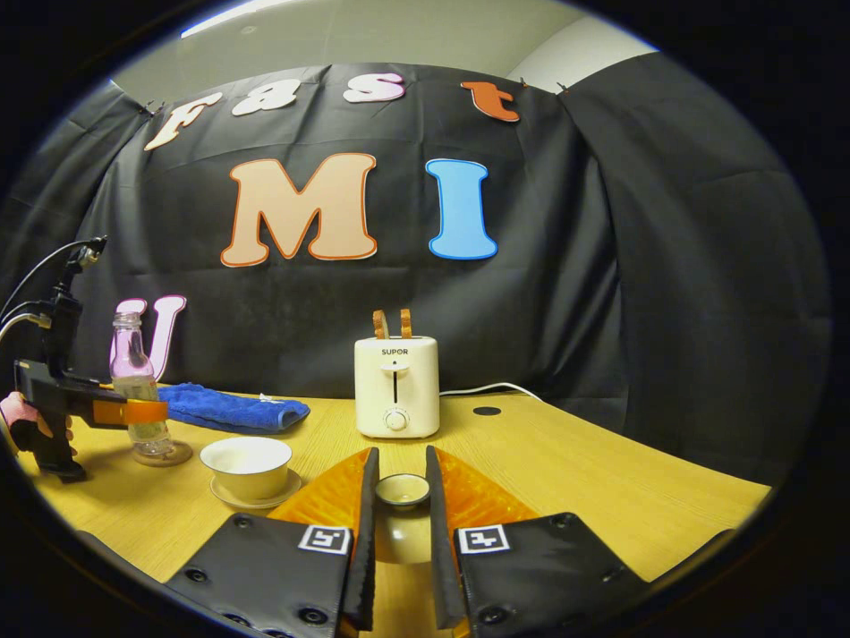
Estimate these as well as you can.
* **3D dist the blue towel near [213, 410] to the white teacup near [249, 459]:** 9.6 inches
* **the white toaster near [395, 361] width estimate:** 5.1 inches
